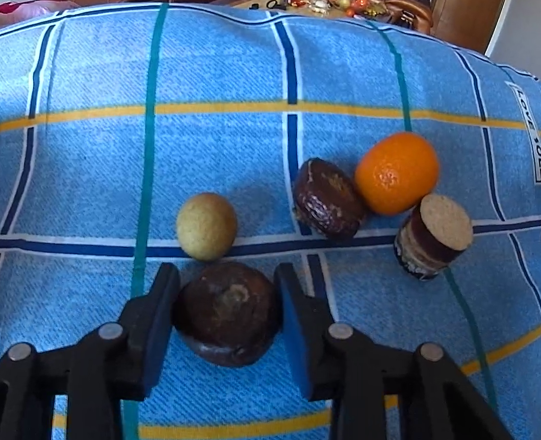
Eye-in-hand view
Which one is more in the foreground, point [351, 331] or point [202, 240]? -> Point [351, 331].
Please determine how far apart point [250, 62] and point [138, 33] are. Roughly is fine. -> 71 millimeters.
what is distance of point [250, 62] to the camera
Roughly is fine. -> 158 millimeters.
